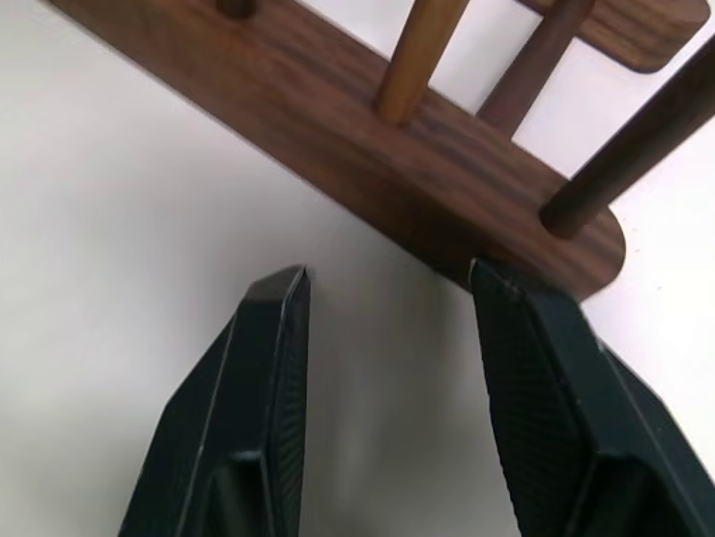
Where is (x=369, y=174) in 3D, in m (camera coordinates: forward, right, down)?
(0.104, 0.002, -0.017)

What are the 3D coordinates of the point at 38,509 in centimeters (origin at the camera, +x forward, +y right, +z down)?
(8.1, -4.7, 3.5)

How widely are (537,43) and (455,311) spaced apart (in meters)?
0.081

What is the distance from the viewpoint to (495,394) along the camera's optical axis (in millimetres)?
82

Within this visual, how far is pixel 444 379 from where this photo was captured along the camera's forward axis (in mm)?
102

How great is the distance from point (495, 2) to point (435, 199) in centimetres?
10.2

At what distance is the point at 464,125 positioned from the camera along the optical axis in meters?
0.101

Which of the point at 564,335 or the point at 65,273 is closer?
the point at 564,335

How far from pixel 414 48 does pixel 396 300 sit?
46mm

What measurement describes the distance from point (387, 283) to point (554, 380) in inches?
1.88

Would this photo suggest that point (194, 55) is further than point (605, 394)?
Yes

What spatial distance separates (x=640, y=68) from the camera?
17.1cm

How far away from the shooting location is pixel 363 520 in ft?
0.286

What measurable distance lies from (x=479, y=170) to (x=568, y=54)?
0.293 ft

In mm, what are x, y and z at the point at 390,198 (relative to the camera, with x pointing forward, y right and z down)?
(105, 6, -13)

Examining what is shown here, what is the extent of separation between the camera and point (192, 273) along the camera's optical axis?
10.1 cm

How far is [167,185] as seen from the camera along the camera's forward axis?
10.7cm

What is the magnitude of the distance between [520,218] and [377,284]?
0.095ft

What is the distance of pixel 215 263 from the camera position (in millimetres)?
103

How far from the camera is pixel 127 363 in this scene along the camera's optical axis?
0.093 meters

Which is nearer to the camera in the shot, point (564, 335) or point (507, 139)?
point (564, 335)
